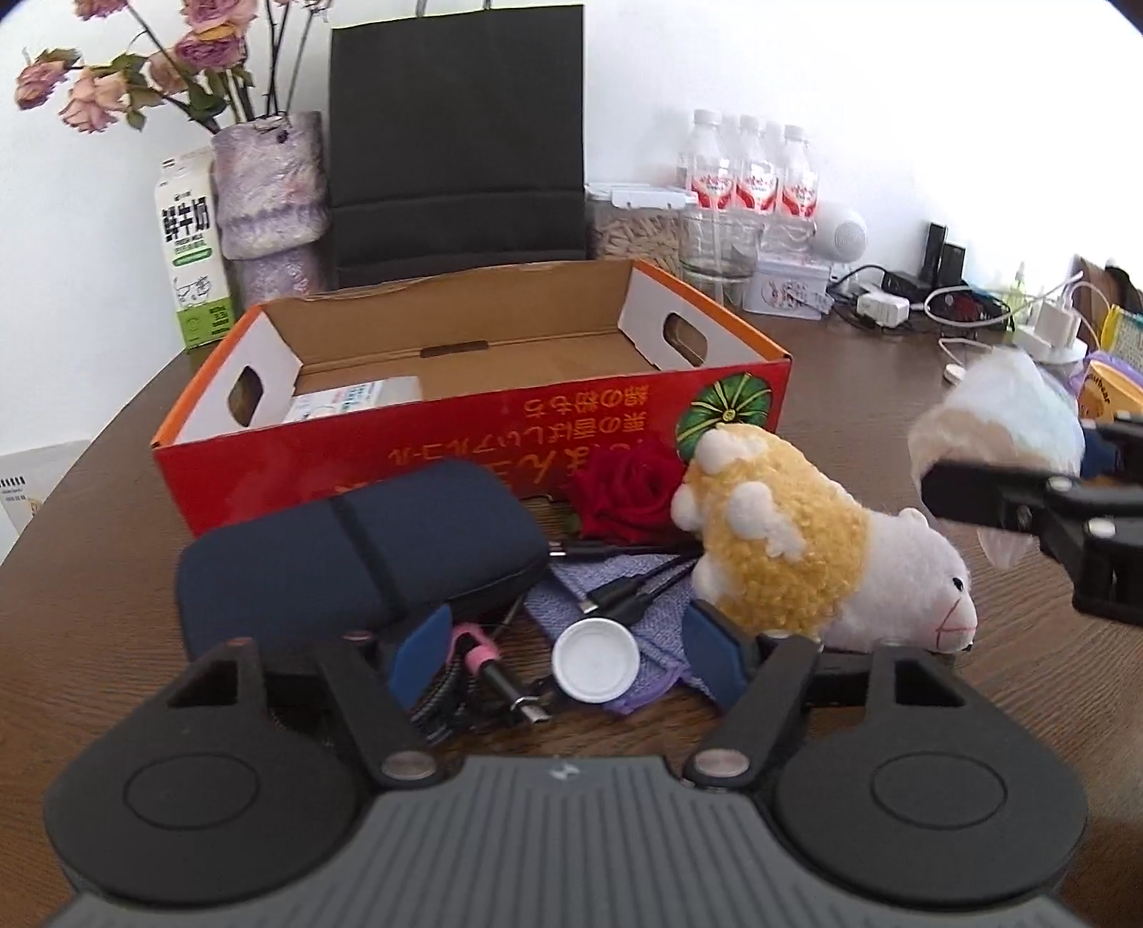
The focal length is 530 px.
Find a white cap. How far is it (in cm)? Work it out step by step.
Pixel: (597, 652)
Edge pixels: (551, 660), (639, 660)
Size in the image = 639 − 551 = 88 px
Real size ≈ 3.1 cm
Distance = focal length × real size / size in the image = 530 × 3.1 / 88 = 18.7 cm
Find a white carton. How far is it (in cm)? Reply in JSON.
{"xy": [184, 198], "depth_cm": 41.2}
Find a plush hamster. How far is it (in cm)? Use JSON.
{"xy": [799, 559], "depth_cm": 15.4}
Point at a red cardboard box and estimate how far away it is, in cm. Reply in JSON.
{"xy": [537, 365], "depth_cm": 41.6}
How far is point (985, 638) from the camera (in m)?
0.193
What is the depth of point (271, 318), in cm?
37.7
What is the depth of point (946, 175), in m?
0.569
